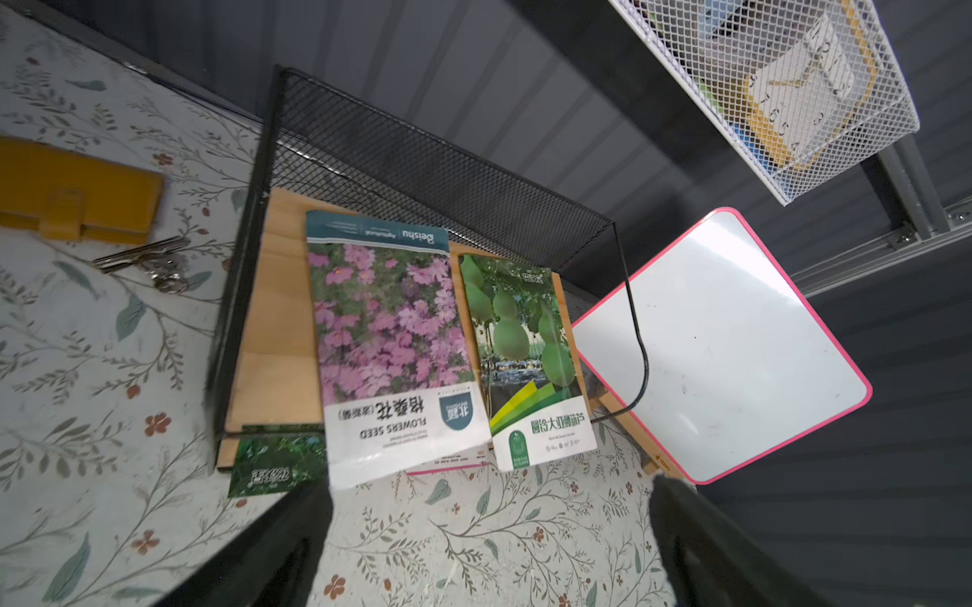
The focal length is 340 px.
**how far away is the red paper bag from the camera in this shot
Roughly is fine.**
No red paper bag in this image

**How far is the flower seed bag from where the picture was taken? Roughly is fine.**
0.24 m

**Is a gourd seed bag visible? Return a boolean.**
True

